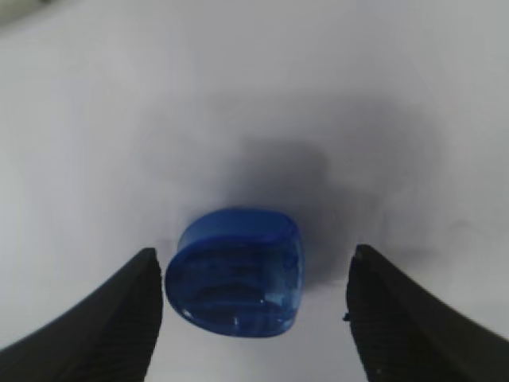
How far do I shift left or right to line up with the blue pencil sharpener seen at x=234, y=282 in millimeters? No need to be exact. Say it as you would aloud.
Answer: six millimetres to the left
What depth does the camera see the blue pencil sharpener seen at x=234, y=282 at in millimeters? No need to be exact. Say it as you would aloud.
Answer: one hundred seventeen millimetres
